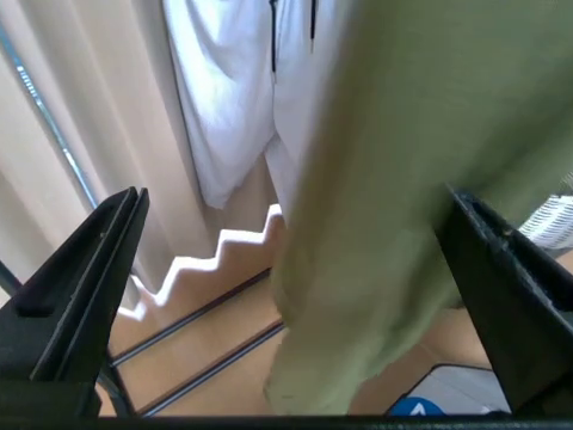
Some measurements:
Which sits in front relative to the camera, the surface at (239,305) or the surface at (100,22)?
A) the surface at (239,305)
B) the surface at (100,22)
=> B
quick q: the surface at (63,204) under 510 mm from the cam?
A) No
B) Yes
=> A
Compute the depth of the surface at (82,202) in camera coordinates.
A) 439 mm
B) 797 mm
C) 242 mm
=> B
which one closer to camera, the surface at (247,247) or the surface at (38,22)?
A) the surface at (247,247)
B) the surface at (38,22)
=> B
